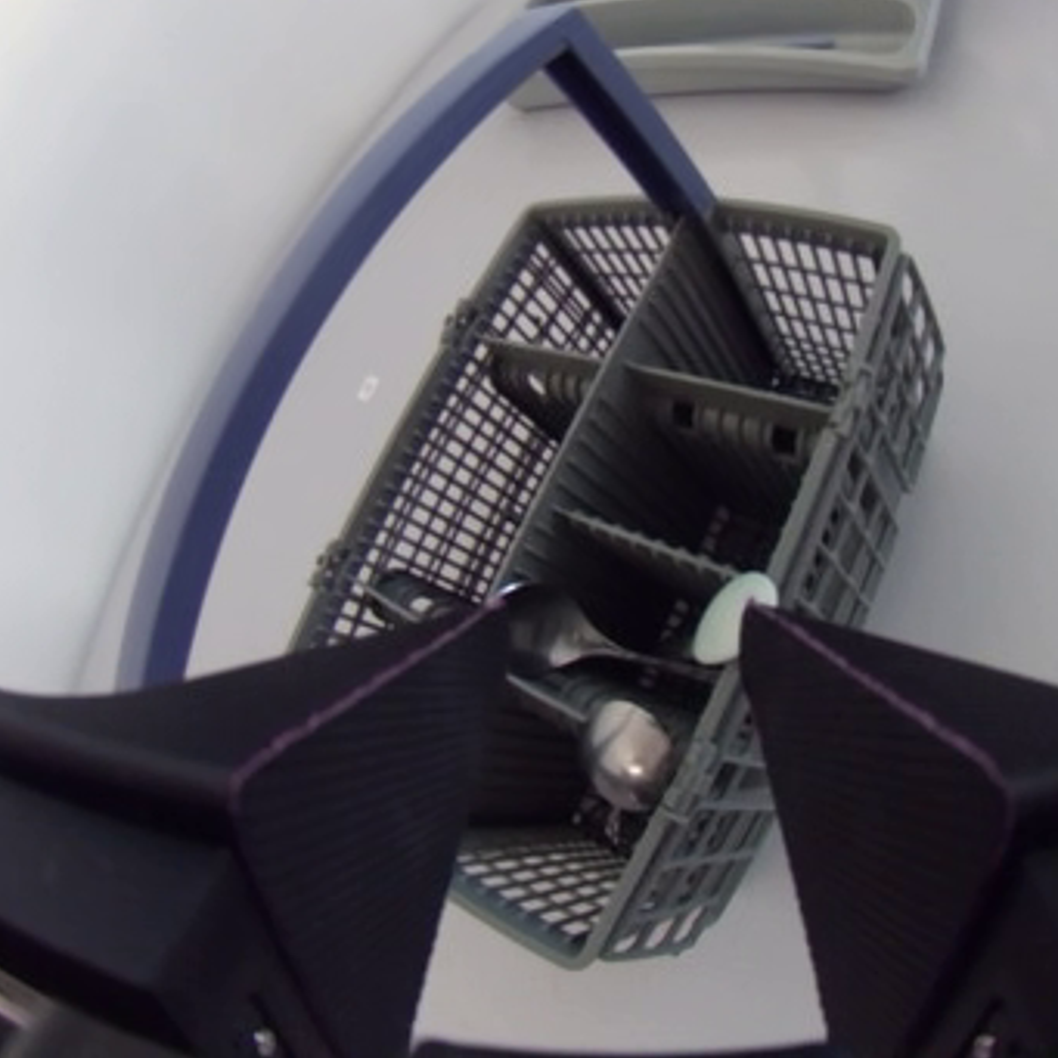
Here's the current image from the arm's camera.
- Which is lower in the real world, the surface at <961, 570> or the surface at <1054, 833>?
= surface at <961, 570>
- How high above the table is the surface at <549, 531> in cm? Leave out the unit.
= 11.0
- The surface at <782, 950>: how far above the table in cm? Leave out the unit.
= 0.0
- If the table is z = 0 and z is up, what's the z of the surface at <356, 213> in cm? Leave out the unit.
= 21.6
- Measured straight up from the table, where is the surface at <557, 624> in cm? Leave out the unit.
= 10.2
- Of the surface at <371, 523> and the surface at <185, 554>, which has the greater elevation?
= surface at <185, 554>
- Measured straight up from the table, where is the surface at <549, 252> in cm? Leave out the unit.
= 9.9
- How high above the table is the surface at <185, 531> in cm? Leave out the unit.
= 21.5
